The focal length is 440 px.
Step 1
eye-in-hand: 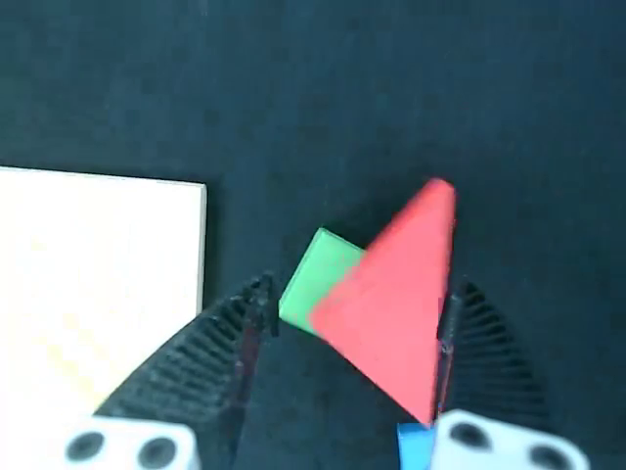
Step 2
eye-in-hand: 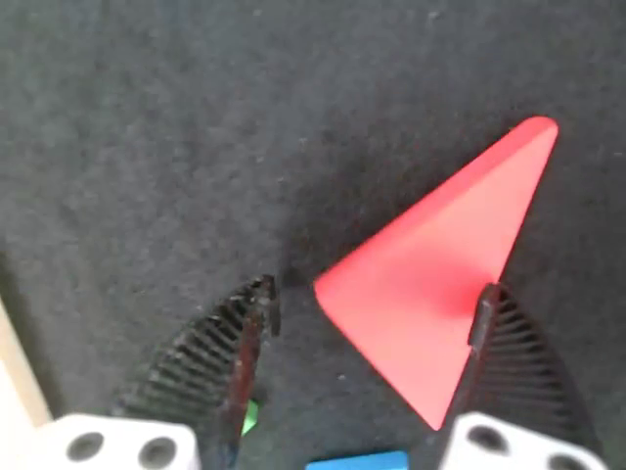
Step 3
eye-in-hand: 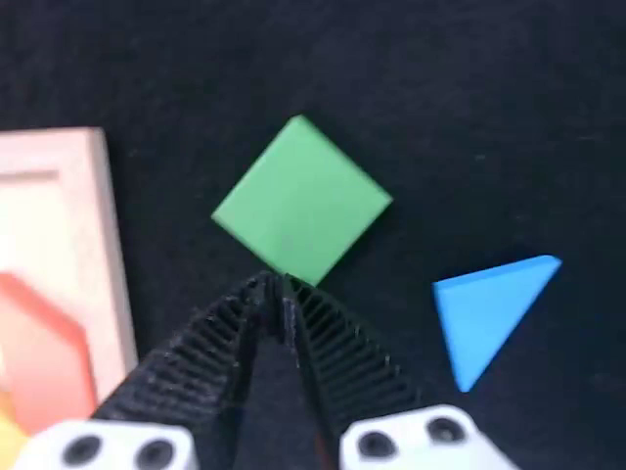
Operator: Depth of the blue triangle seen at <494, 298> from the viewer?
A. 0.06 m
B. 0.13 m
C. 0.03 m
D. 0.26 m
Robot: B. 0.13 m
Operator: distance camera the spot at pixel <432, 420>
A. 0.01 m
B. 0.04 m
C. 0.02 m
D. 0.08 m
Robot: D. 0.08 m
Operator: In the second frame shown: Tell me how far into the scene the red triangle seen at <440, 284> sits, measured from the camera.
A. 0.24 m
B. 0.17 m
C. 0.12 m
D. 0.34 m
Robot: C. 0.12 m
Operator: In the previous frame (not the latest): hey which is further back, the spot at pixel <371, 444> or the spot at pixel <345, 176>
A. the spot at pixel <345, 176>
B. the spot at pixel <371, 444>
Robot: B. the spot at pixel <371, 444>
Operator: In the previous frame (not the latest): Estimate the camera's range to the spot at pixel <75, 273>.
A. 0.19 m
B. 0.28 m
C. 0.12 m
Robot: C. 0.12 m
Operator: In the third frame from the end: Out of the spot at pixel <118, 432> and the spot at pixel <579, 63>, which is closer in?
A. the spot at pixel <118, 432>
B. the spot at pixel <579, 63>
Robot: A. the spot at pixel <118, 432>
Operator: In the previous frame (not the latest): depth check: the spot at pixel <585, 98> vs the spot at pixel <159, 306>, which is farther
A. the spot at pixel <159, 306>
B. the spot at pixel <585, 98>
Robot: A. the spot at pixel <159, 306>
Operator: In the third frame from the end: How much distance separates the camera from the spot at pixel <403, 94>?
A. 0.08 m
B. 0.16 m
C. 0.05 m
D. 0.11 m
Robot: B. 0.16 m
